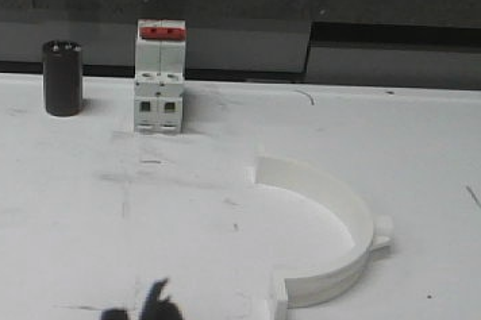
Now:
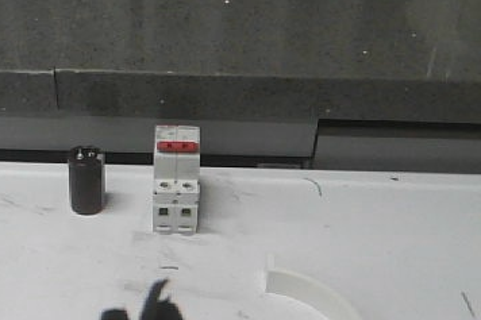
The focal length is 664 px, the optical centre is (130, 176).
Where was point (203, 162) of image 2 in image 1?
[188, 71]
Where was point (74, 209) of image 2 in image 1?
[49, 112]
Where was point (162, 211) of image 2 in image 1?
[144, 105]
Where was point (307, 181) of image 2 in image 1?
[298, 93]
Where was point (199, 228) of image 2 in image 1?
[183, 129]
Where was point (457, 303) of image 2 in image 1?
[462, 195]
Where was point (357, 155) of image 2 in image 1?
[351, 69]
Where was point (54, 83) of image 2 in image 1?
out of view
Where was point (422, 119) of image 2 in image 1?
[420, 22]
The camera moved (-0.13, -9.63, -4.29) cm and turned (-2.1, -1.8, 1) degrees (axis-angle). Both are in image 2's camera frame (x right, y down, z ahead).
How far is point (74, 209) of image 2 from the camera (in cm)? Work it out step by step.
In image 1: (49, 112)
Lens distortion: small
Corrected for the turn = (49, 112) rotated by (2.1, 1.8, -1) degrees = (68, 89)
Shift in y = 89 - 209 = -120 px
Pixels from centre = 89 - 176 = -87 px
Depth = (focal length × move down - pixels from centre × move ahead) / shift = (664 × (-9.63) - (-87) × (-4.29)) / (-120) = (-6394.32 - 373.23) / (-120) = -6767.55 / (-120) = 56.4 cm
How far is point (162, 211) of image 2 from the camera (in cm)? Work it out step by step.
In image 1: (144, 105)
Lens distortion: small
Corrected for the turn = (144, 105) rotated by (2.1, 1.8, -1) degrees = (164, 80)
Shift in y = 80 - 211 = -131 px
Pixels from centre = 80 - 176 = -96 px
Depth = (focal length × move down - pixels from centre × move ahead) / shift = (664 × (-9.63) - (-96) × (-4.29)) / (-131) = (-6394.32 - 411.84) / (-131) = -6806.16 / (-131) = 52.0 cm
